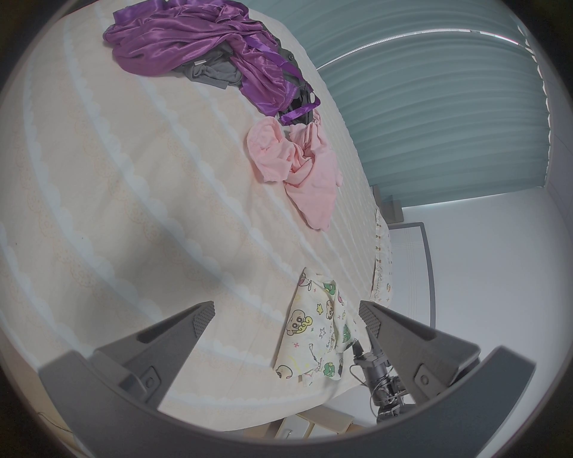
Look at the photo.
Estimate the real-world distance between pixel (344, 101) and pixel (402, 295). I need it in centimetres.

The distance is about 164.5 centimetres.

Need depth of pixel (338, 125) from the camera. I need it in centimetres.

I'd say 73.6 centimetres.

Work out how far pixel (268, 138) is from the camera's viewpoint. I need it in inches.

Maybe 9.9 inches.

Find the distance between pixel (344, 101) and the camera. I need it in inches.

Looks like 39.5 inches.

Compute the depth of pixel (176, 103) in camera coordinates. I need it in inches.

About 5.4 inches from the camera.

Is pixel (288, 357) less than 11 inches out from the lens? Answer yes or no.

yes

